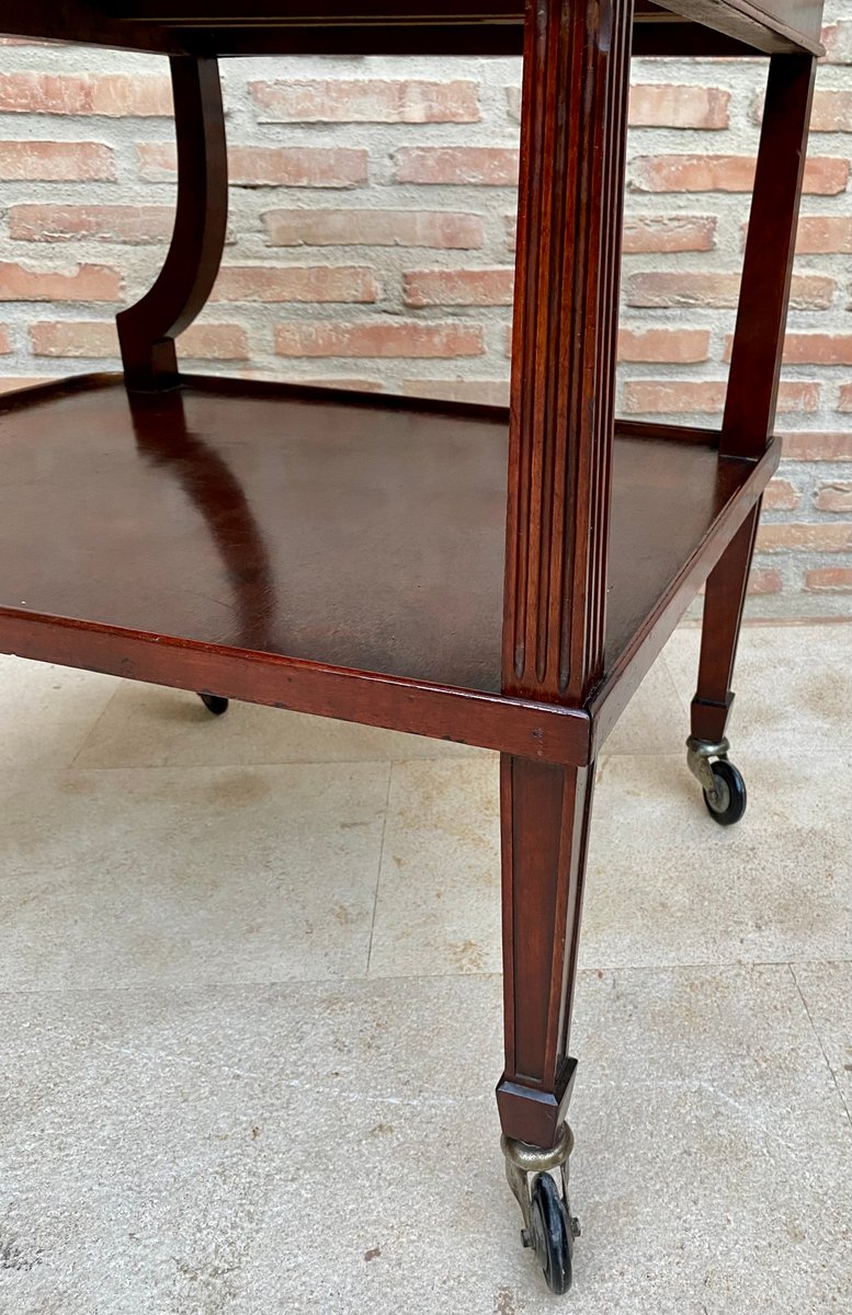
(1) How far is the mahogany wood leg at (541, 939) from me, looking through this camera? I need it in m. No need to be exact. Number only.
Solution: 1.0
(2) What is the depth value of the wooden side rail at (186, 236)? I need it in m. No need to be exact. Number only.
Solution: 1.3
(3) Which has the larger depth value, pixel (131, 730) or the metal caster fork at (545, 1204)?
Solution: pixel (131, 730)
(4) How much distance separates the camera from the red brick at (269, 166)? I need it in m. No need to be exact. Number only.
Solution: 1.5
(5) Which is the more distant of pixel (434, 1005) and pixel (44, 273)?
Solution: pixel (44, 273)
